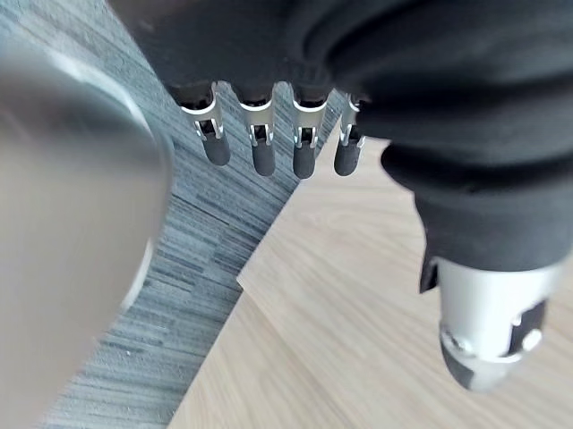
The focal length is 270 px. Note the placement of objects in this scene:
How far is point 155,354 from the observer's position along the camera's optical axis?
0.599 m

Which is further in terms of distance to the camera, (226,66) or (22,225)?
(22,225)

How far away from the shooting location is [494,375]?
9.6 cm

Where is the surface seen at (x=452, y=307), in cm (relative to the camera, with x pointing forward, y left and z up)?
(8.9, -5.2, -2.8)

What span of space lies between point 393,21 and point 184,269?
629 millimetres

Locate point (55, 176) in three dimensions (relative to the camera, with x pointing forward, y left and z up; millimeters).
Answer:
(145, 128, 24)

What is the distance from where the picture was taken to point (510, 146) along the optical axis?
1.91 inches

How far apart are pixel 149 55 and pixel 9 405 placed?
175mm

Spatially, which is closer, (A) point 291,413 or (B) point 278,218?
(A) point 291,413

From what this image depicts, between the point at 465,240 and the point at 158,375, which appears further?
the point at 158,375

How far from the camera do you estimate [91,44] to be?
46.5 centimetres

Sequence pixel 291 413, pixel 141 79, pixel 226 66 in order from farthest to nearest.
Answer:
1. pixel 141 79
2. pixel 291 413
3. pixel 226 66

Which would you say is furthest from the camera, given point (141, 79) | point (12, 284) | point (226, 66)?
point (141, 79)

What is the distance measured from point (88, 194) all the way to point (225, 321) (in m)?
0.574

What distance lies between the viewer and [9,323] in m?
0.125

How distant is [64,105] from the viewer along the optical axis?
169 millimetres

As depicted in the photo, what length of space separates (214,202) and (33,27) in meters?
0.405

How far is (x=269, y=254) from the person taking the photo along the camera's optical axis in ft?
2.176

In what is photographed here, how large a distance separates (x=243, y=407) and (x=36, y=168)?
492mm

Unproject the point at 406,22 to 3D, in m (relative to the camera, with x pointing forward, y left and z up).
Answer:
(0.044, -0.018, 0.032)

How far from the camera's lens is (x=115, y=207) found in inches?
7.34

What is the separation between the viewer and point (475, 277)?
7.7 cm

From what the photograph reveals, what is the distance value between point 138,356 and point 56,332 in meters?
0.533
